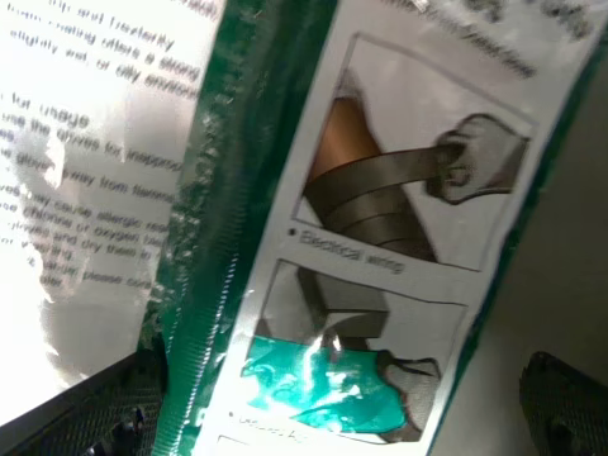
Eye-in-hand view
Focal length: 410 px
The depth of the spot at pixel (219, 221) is 9.3 centimetres.
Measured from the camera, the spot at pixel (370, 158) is 9.0 centimetres away.
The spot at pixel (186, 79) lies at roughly 9.2 centimetres from the camera.
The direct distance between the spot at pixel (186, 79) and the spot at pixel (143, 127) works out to 1.4 centimetres.
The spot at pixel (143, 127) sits 9.5 centimetres from the camera.
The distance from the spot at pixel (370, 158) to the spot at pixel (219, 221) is 3.6 centimetres.
